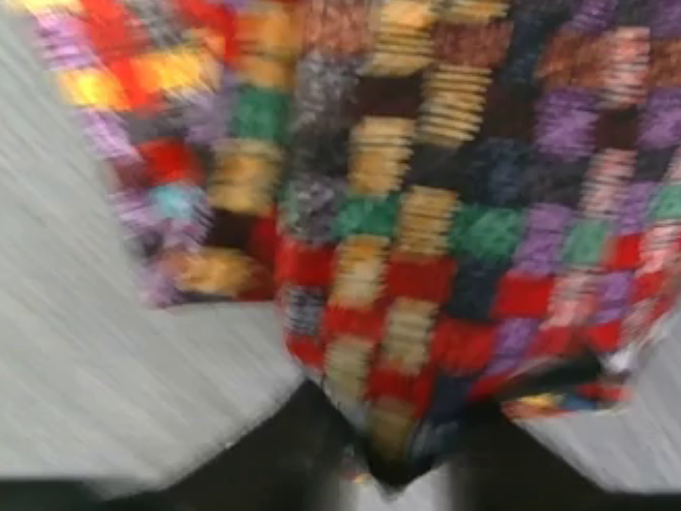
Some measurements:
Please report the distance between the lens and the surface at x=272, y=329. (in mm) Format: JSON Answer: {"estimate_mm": 147}
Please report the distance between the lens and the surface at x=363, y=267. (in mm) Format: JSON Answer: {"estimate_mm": 98}
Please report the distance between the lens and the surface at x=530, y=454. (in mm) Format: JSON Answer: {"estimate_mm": 91}
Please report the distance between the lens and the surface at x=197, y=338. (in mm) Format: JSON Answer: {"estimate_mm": 150}
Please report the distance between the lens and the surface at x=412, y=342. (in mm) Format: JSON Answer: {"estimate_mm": 101}
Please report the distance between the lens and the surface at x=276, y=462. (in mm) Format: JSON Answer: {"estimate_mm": 89}
